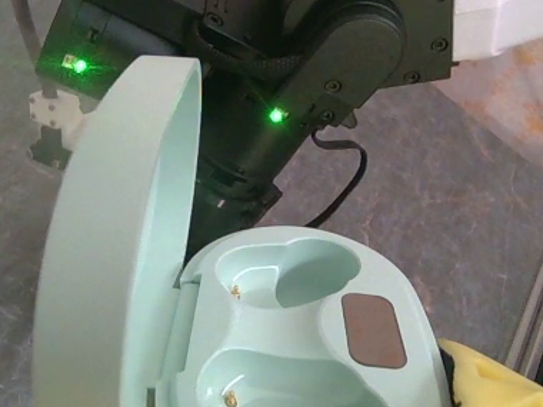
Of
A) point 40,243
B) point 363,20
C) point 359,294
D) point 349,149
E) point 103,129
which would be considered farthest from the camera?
point 349,149

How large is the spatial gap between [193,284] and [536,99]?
2.458ft

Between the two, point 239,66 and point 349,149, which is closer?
point 239,66

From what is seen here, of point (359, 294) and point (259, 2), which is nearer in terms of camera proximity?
point (359, 294)

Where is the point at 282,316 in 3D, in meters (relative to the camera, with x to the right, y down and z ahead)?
(0.002, 0.017, 0.087)

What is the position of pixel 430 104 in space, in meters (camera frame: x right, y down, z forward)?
(0.204, -0.126, 0.708)

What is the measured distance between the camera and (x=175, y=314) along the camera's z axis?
0.278 ft

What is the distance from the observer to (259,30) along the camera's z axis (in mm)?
236

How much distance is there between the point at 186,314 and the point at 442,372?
0.126 feet

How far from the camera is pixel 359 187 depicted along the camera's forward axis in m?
0.554

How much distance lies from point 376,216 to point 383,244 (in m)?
0.033

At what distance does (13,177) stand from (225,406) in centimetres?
38.2

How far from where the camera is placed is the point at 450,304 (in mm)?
507

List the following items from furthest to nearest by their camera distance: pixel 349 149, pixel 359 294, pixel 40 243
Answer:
pixel 349 149, pixel 40 243, pixel 359 294

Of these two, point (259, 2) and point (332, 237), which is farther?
point (259, 2)

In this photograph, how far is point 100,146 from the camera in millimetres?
63

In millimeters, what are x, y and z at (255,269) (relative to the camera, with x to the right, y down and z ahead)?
(-3, 12, 102)

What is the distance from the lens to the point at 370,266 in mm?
99

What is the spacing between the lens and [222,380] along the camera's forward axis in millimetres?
79

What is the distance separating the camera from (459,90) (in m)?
0.781

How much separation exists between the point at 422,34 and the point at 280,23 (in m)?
0.057

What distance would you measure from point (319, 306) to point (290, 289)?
16 millimetres

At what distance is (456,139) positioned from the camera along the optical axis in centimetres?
68.3
